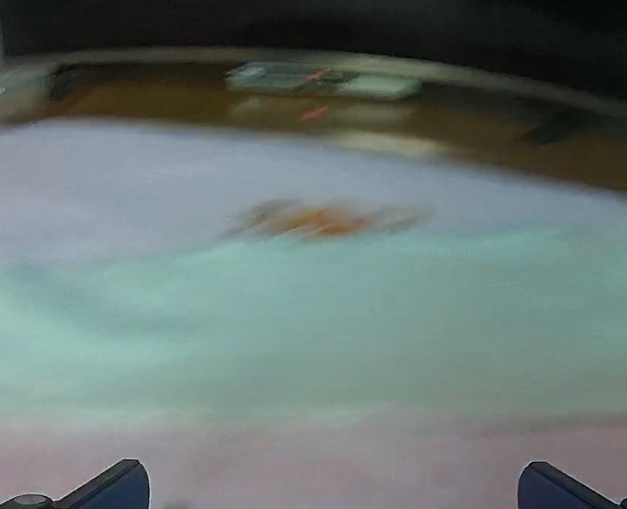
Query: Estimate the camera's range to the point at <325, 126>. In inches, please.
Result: about 31.0 inches
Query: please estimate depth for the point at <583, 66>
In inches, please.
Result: about 29.3 inches
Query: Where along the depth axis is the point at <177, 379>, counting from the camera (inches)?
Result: about 8.0 inches
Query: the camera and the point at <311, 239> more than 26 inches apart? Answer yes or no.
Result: no
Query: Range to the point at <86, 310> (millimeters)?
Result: about 237 millimeters
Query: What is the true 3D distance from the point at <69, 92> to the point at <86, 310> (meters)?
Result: about 0.892 meters
